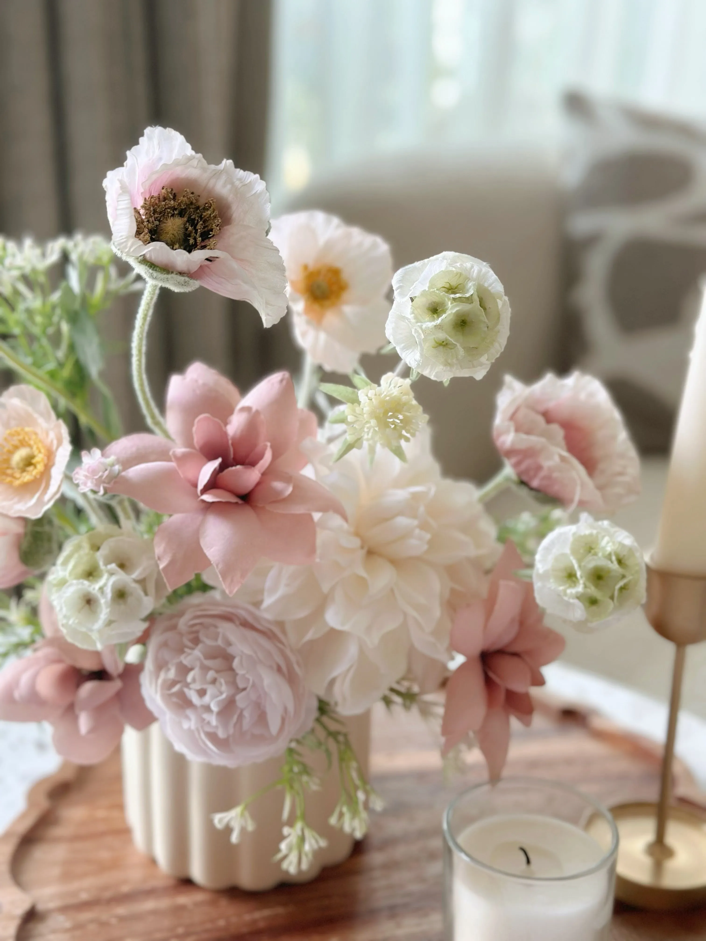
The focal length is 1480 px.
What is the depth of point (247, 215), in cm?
59.4
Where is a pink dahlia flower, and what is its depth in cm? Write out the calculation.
Location: (226, 477)
Edges: (198, 362), (248, 573)
Apparent size = √((248 - 198)² + (573 - 362)²) = 217 px
True size ≈ 9.5 cm
Depth = focal length × true size / apparent size = 1480 × 9.5 / 217 = 64.8 cm
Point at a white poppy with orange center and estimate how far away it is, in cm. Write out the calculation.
Location: (335, 287)
Edges: (312, 212), (354, 366)
Apparent size = √((354 - 312)² + (366 - 212)²) = 160 px
True size ≈ 8.0 cm
Depth = focal length × true size / apparent size = 1480 × 8.0 / 160 = 74.0 cm
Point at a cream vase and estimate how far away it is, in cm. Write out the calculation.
Location: (215, 789)
Edges: (124, 805), (354, 840)
Apparent size = √((354 - 124)² + (840 - 805)²) = 233 px
True size ≈ 12.2 cm
Depth = focal length × true size / apparent size = 1480 × 12.2 / 233 = 77.5 cm
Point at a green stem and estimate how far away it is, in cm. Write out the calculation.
Location: (141, 360)
Edges: (145, 285), (156, 434)
Apparent size = √((156 - 145)² + (434 - 285)²) = 149 px
True size ≈ 6.5 cm
Depth = focal length × true size / apparent size = 1480 × 6.5 / 149 = 64.6 cm
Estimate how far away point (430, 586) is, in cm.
67.5
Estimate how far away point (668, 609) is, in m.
0.740
